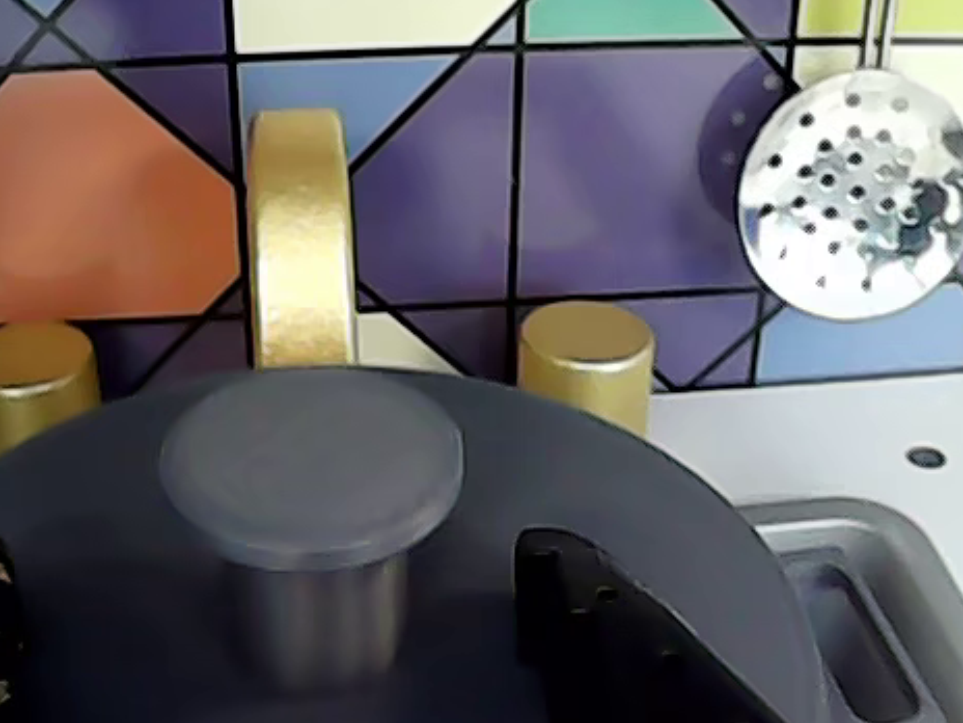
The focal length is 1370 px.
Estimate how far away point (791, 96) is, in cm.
28.9
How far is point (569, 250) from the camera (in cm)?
30.2
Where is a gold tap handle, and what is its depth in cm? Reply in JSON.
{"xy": [30, 393], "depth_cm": 26.8}
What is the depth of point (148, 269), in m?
0.30
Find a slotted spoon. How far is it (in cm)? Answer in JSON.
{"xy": [858, 194], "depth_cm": 28.2}
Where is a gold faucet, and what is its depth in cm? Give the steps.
Pixel: (299, 233)
Opposite edges: (248, 240), (352, 234)
Size in the image = √((352 − 248)² + (240 − 234)²) = 104 px
Real size ≈ 1.7 cm
Depth = focal length × real size / size in the image = 1370 × 1.7 / 104 = 22.4 cm
